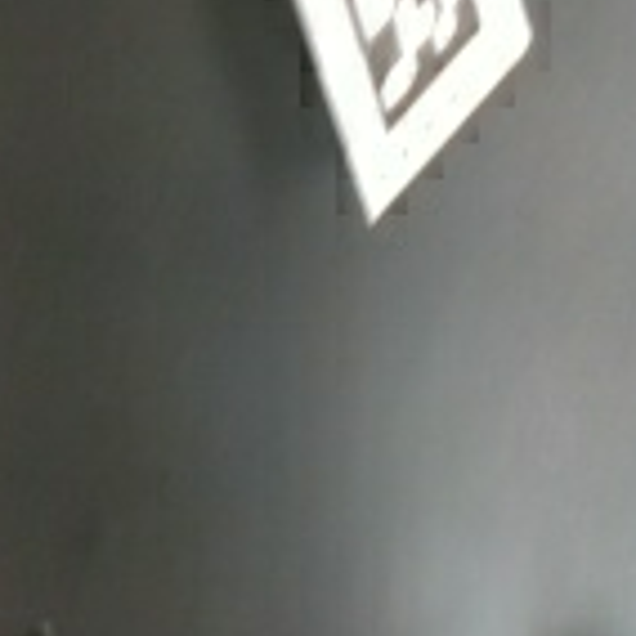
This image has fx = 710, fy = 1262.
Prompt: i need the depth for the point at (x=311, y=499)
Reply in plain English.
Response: From the lens, the point at (x=311, y=499) is about 164 millimeters away.

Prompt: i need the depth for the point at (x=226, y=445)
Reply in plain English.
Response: From the lens, the point at (x=226, y=445) is about 160 millimeters away.

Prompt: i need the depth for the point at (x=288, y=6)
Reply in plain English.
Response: From the lens, the point at (x=288, y=6) is about 146 millimeters away.

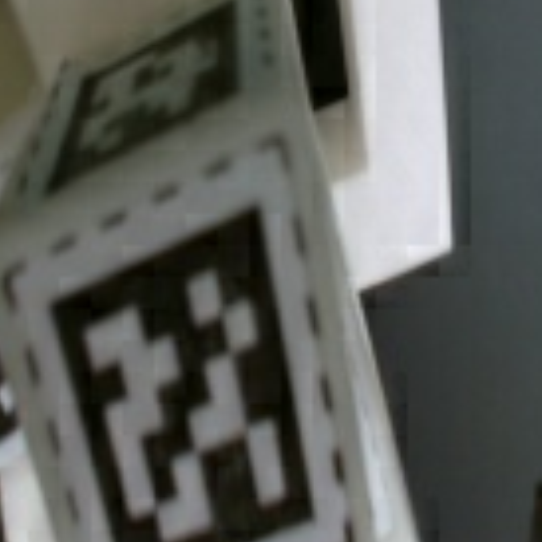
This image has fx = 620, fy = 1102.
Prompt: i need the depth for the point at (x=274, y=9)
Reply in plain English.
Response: From the lens, the point at (x=274, y=9) is about 66 millimeters away.

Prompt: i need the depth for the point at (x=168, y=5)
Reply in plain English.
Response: From the lens, the point at (x=168, y=5) is about 77 millimeters away.

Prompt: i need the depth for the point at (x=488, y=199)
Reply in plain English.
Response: From the lens, the point at (x=488, y=199) is about 204 millimeters away.

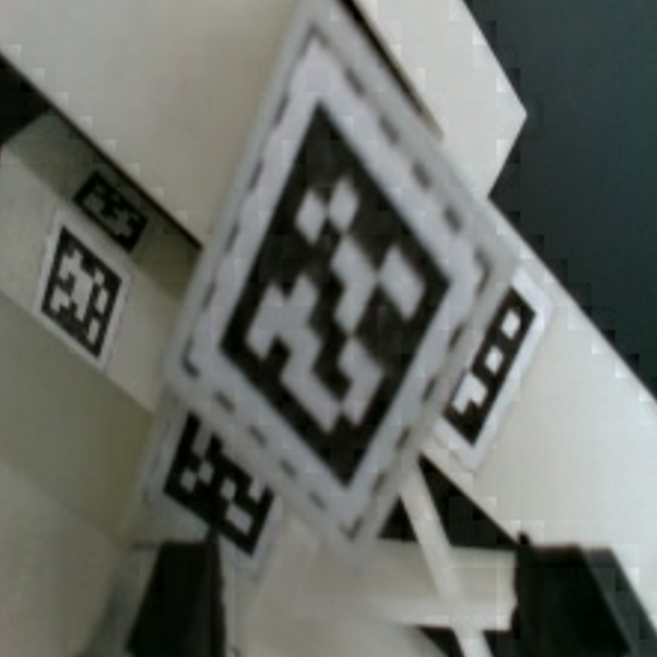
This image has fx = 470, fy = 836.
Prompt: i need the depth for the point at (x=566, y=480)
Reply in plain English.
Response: From the lens, the point at (x=566, y=480) is about 152 millimeters away.

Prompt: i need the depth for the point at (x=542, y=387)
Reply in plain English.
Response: From the lens, the point at (x=542, y=387) is about 144 millimeters away.

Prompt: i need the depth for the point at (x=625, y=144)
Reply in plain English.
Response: From the lens, the point at (x=625, y=144) is about 191 millimeters away.

